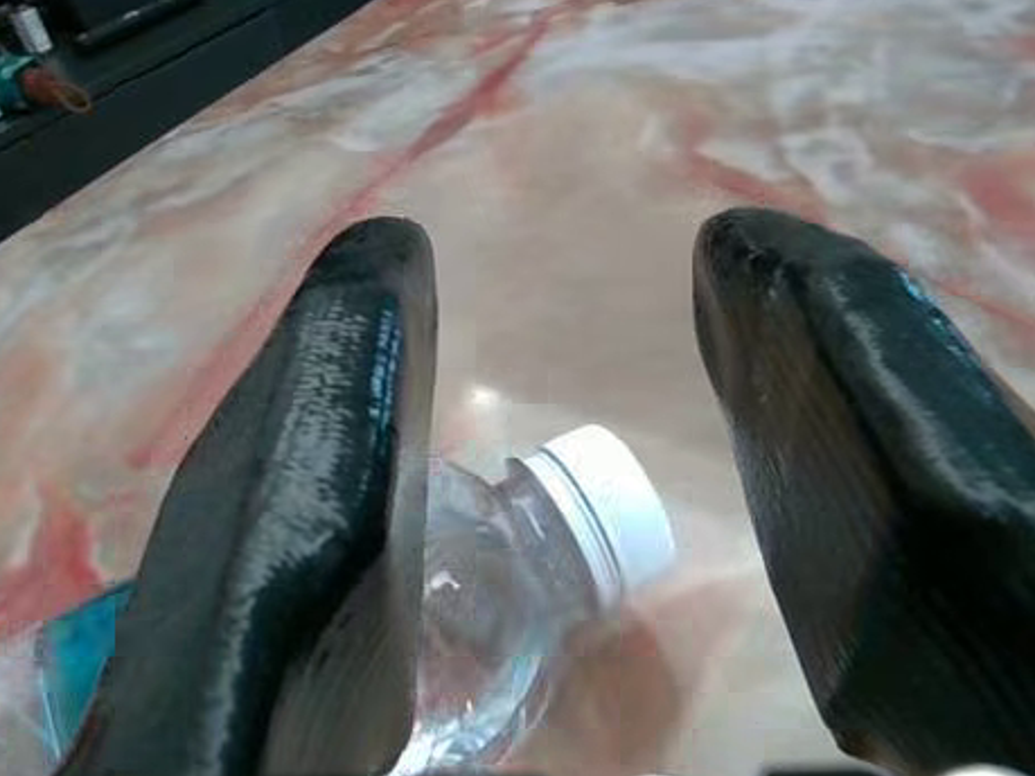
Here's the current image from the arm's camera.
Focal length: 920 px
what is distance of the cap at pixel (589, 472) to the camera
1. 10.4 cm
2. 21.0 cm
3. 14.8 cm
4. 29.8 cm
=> 3
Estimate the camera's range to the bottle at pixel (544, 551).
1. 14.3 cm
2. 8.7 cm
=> 1
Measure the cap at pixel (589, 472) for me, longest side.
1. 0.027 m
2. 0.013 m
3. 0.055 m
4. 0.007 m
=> 1
